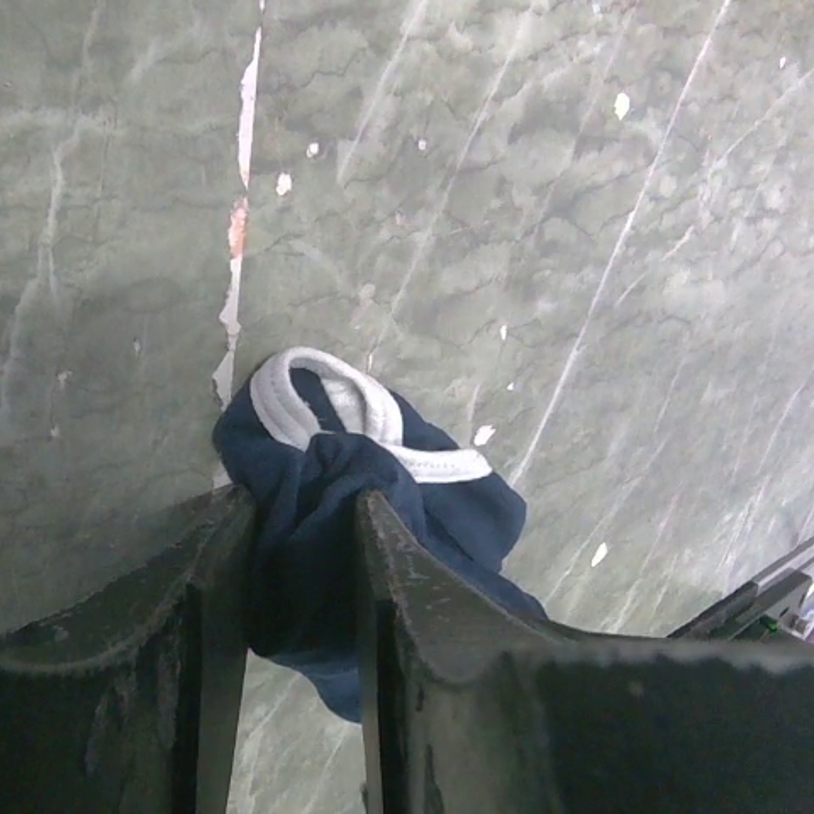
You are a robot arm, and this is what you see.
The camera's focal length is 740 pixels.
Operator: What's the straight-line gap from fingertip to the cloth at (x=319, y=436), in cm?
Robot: 1.3
